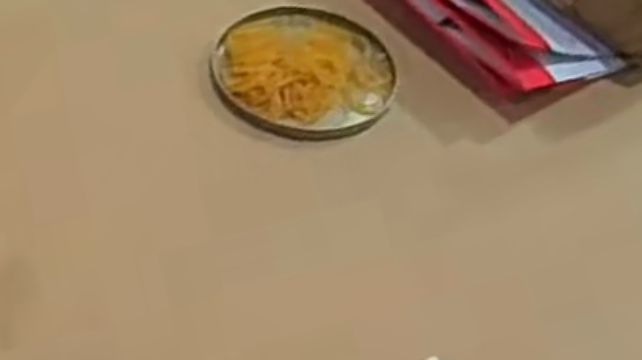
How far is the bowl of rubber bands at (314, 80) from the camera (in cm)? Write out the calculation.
Edges: (208, 69), (396, 69)
Physical size ~ 17.3 cm
Apparent size = 396 - 208 = 188 px
Focal length ~ 1070 px
Distance = focal length * physical size / apparent size = 1070 * 17.3 / 188 = 98.5 cm
